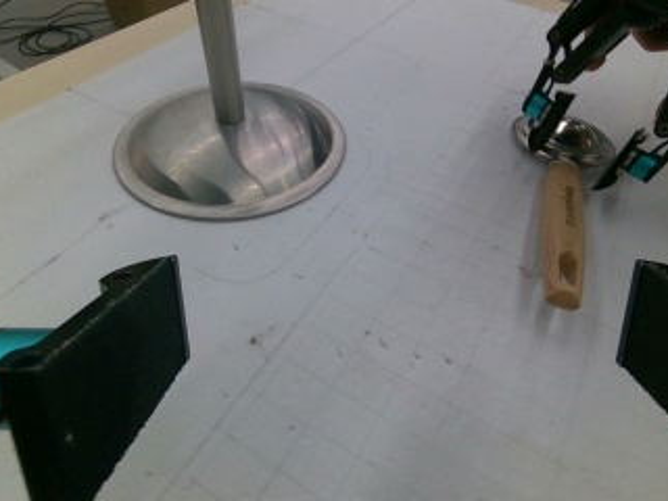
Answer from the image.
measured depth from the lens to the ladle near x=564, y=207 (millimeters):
243
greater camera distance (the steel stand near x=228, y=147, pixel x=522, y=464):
steel stand near x=228, y=147
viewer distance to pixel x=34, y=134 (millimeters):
304
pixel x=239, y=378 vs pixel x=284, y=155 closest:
pixel x=239, y=378
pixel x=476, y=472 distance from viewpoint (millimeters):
174
